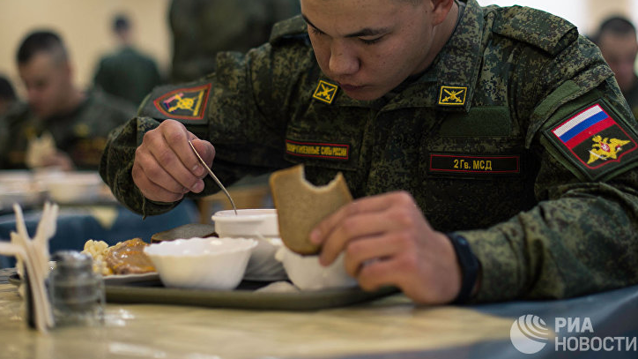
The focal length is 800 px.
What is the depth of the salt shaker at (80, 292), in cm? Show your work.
Opposite edges: (76, 251), (76, 323)
Real span: about 8.0 cm
Span in pixels = 323 - 251 = 72 px
Depth = focal length * real span / span in pixels = 800 * 8.0 / 72 = 88.9 cm
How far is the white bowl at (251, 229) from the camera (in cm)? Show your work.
Opposite edges: (213, 214), (286, 278)
Real span: about 12.7 cm
Span in pixels = sqrt((286 - 213)^2 + (278 - 214)^2) = 97 px
Depth = focal length * real span / span in pixels = 800 * 12.7 / 97 = 104.7 cm
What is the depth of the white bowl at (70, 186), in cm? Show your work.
Opposite edges: (39, 185), (103, 186)
Real span: about 19.8 cm
Span in pixels = sqrt((103 - 39)^2 + (186 - 185)^2) = 64 px
Depth = focal length * real span / span in pixels = 800 * 19.8 / 64 = 247.5 cm
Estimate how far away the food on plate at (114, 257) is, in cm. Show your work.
Opposite edges: (84, 244), (155, 272)
Real span: about 10.4 cm
Span in pixels = sqrt((155 - 84)^2 + (272 - 244)^2) = 76 px
Depth = focal length * real span / span in pixels = 800 * 10.4 / 76 = 109.5 cm
